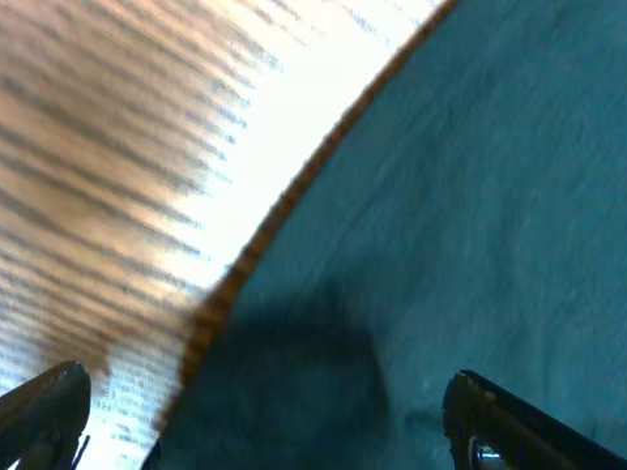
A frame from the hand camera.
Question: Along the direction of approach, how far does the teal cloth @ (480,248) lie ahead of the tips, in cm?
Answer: 3.9 cm from the fingertips.

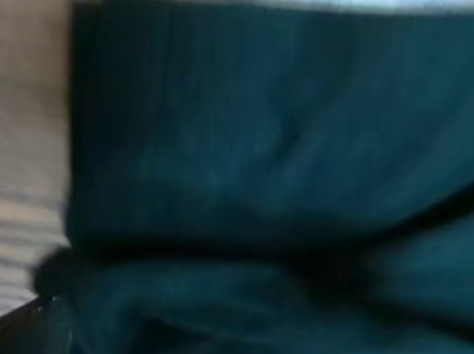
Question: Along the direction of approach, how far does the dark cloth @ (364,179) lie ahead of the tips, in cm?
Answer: 7.7 cm from the fingertips.

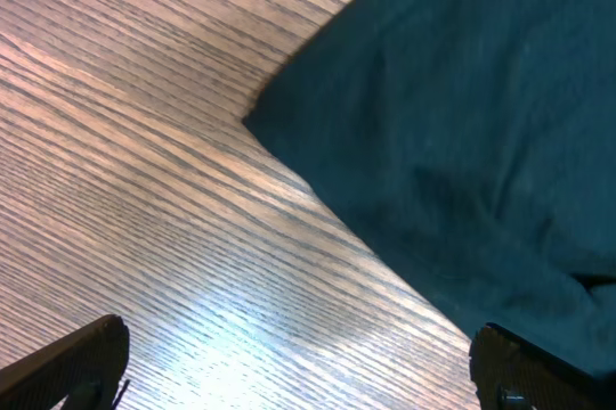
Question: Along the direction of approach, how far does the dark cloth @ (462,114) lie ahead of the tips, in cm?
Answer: 9.4 cm from the fingertips.

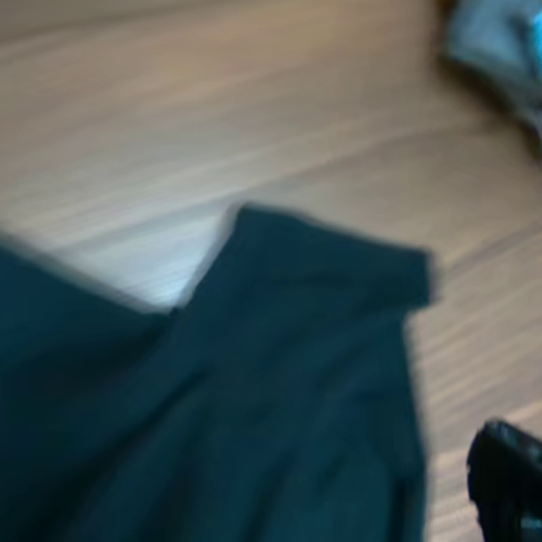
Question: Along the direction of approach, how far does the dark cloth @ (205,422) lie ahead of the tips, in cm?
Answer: 17.6 cm from the fingertips.

